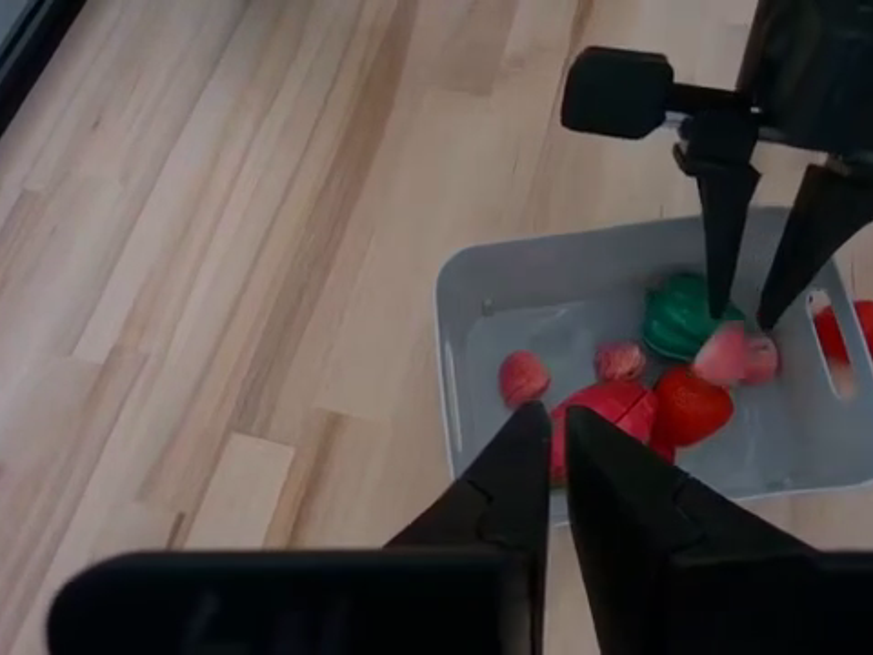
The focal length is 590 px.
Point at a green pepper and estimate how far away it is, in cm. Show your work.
Location: (681, 326)
Endpoints: (662, 285), (703, 342)
Apparent size = sqrt((703 - 662)^2 + (342 - 285)^2) = 70 px
True size ≈ 4.0 cm
Distance = focal length * true size / apparent size = 590 * 4.0 / 70 = 33.7 cm
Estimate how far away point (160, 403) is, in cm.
35.4
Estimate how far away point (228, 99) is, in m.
0.43
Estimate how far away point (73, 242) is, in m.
0.39
